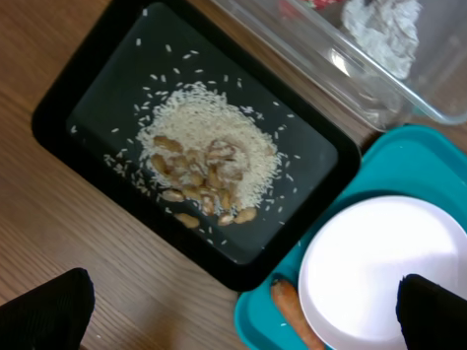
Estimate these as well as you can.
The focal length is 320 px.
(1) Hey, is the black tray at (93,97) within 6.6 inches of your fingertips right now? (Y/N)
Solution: N.
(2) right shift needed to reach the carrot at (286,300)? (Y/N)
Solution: Y.
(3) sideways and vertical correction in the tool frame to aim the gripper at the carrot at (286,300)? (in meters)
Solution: Right by 0.042 meters, then down by 0.192 meters.
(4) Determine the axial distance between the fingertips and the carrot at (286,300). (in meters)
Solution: 0.170 meters.
